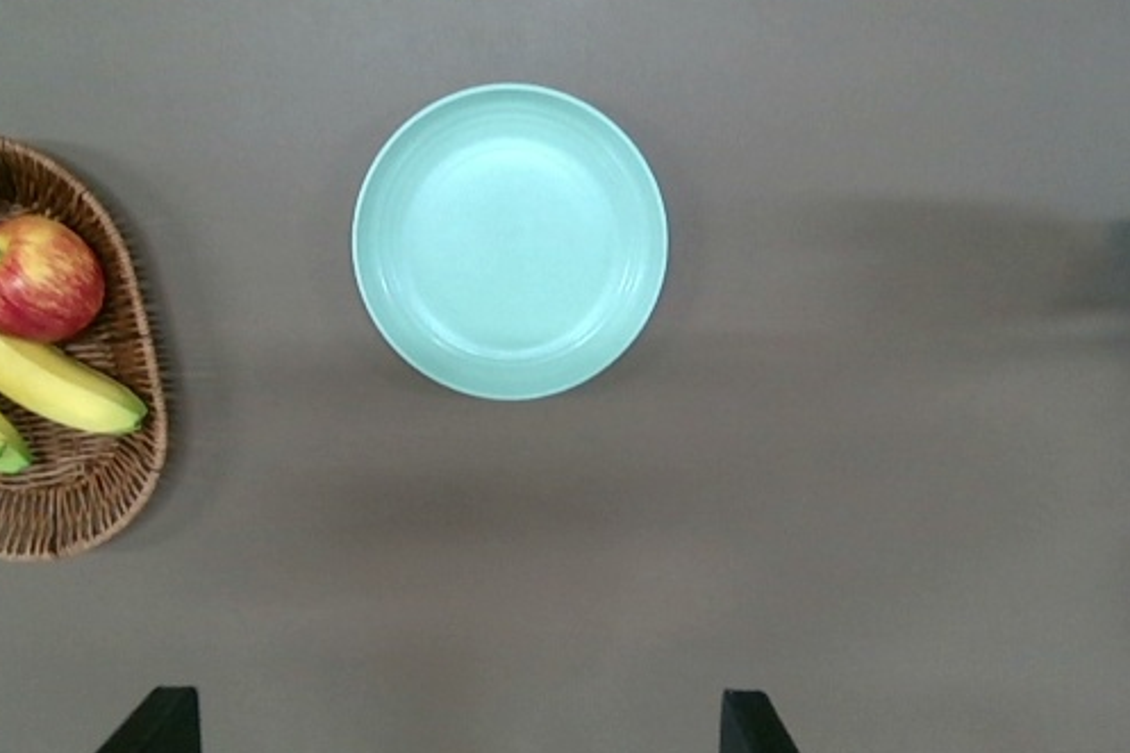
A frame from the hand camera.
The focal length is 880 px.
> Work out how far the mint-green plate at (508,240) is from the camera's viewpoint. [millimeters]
572 millimeters
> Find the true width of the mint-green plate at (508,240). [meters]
0.197 meters
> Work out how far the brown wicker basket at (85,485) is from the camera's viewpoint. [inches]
23.7 inches
